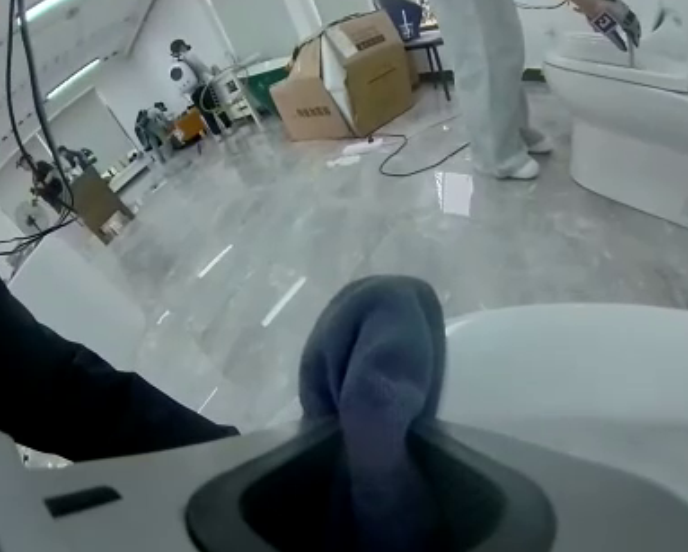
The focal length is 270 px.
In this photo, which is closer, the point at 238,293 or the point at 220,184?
the point at 238,293

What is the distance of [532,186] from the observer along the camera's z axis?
79.0cm

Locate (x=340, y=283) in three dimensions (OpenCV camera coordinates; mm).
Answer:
(-11, 21, 816)

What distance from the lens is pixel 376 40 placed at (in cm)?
125.7

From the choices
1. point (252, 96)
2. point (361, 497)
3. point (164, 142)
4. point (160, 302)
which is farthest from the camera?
point (164, 142)

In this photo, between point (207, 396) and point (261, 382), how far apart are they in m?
0.192

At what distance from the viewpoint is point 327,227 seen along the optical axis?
1.030m

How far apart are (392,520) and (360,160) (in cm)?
141.0

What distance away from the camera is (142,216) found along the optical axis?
2.331 metres

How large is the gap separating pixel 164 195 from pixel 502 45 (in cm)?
296.6

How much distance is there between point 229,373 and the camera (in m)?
0.745

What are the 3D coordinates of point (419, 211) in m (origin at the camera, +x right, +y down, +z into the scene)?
(0.258, -0.226, 0.903)

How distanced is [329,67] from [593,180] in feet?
4.325

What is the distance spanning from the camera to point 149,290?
127.2 cm

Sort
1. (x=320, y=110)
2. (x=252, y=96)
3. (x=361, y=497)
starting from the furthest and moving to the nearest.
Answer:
(x=252, y=96)
(x=320, y=110)
(x=361, y=497)

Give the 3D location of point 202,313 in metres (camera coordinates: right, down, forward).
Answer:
(-0.536, 0.138, 0.973)

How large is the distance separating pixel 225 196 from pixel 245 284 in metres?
0.968

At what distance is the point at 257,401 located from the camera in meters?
0.652

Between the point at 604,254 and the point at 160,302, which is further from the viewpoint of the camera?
the point at 160,302

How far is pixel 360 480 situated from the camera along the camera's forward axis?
3.24 inches

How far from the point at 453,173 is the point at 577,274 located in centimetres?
61.5

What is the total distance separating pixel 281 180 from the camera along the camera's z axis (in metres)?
1.501

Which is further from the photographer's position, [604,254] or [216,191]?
[216,191]
